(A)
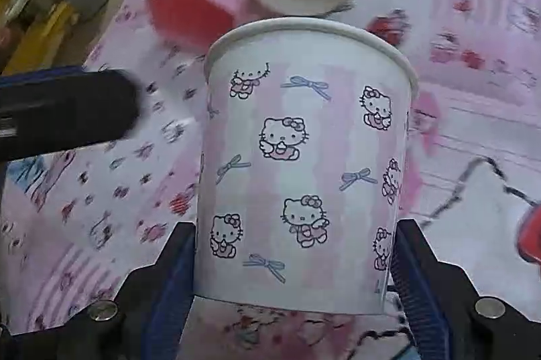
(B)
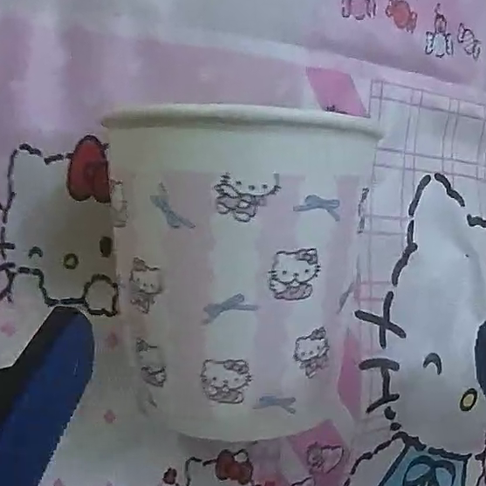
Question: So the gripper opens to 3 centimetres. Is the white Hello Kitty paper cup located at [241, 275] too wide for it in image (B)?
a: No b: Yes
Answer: b: Yes

